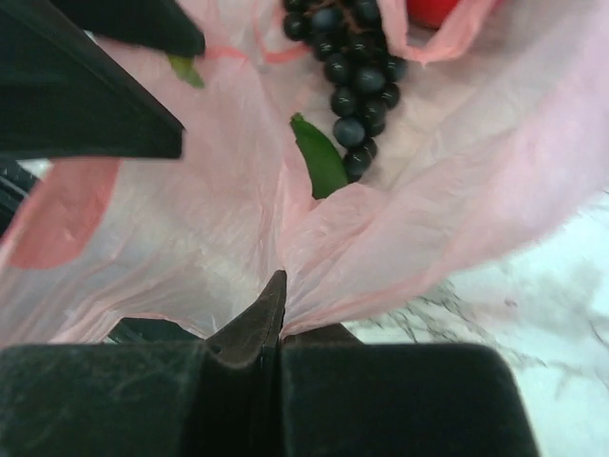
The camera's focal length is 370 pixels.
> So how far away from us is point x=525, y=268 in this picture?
Looks like 248 millimetres.
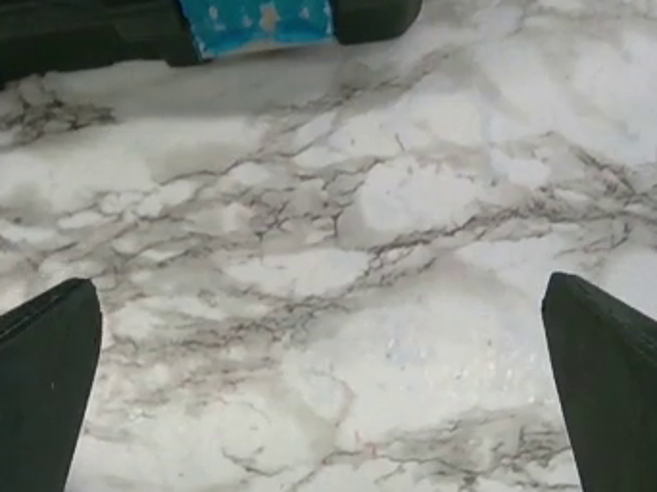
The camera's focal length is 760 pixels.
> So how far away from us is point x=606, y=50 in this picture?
Looks like 428 millimetres.
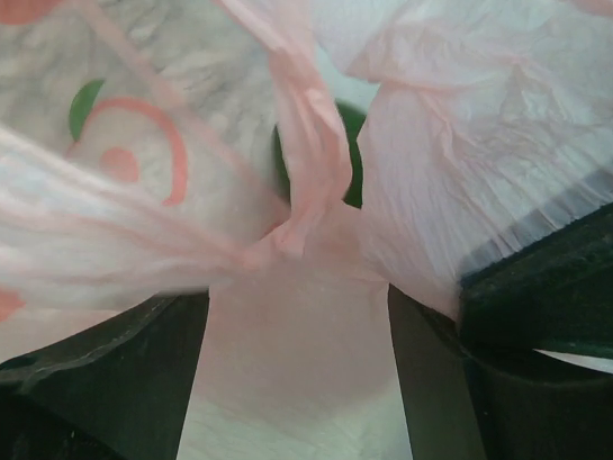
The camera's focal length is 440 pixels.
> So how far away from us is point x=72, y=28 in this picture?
Looks like 231 millimetres.
